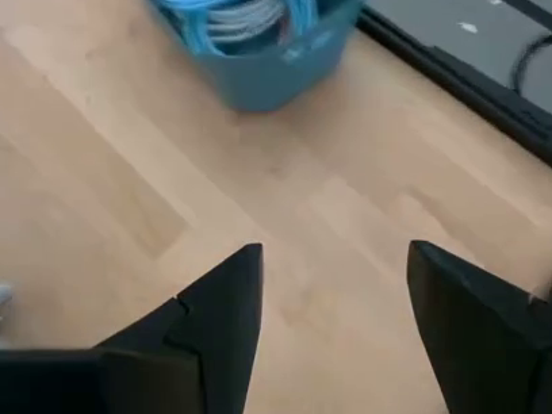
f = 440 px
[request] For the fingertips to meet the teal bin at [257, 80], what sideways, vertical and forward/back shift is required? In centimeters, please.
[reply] Estimate: 4.4 centimeters left, 0.2 centimeters up and 32.7 centimeters forward.
